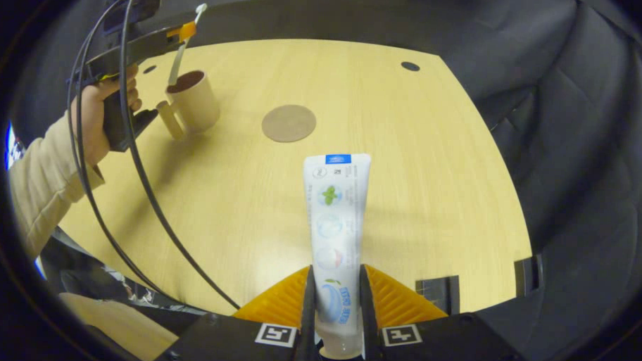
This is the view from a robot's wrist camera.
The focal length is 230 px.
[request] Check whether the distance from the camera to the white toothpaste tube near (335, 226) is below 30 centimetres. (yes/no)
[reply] Yes
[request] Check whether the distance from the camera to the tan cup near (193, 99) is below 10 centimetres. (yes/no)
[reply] No
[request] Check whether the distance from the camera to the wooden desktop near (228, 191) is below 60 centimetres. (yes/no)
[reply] Yes
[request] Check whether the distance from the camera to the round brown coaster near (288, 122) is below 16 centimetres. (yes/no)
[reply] No
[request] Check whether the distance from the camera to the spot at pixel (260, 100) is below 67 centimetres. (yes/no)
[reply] Yes
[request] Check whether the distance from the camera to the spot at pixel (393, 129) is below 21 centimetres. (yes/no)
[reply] No
